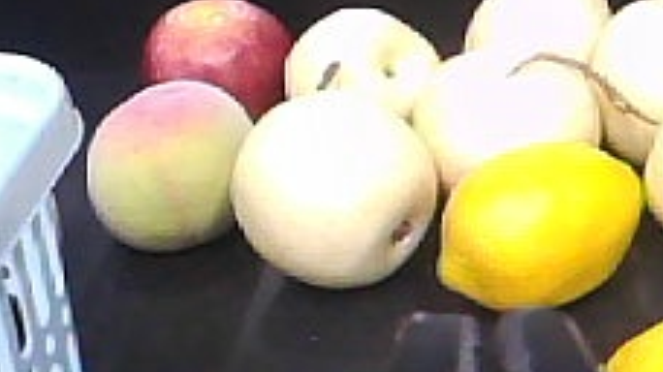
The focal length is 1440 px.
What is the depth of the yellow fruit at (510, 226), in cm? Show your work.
True size ≈ 7.7 cm
Edge pixels: (443, 226), (635, 226)
Apparent size = 635 - 443 = 192 px
Distance from the camera = focal length × true size / apparent size = 1440 × 7.7 / 192 = 57.8 cm
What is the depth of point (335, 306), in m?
0.606
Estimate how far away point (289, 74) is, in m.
0.699
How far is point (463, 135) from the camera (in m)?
0.620
